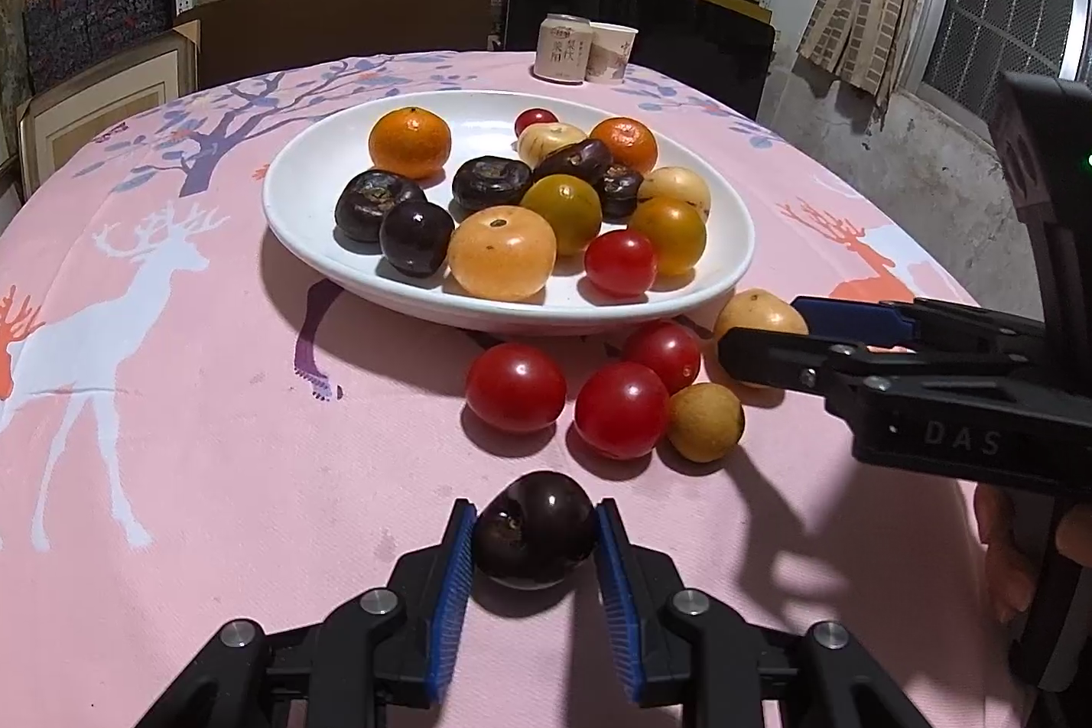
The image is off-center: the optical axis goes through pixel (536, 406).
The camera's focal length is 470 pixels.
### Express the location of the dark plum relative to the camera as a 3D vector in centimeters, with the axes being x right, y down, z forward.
(0.0, 3.3, 10.6)

